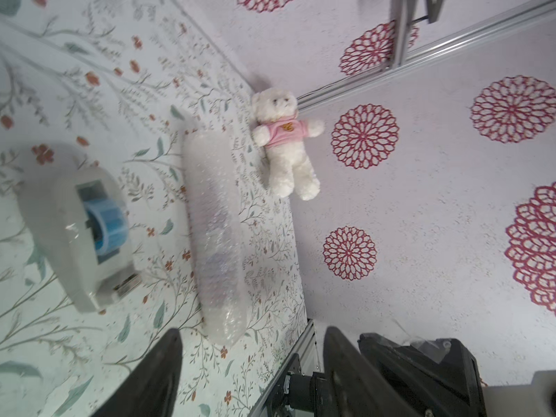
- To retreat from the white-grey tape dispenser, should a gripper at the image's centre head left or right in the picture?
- right
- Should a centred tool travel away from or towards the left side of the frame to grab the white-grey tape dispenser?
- towards
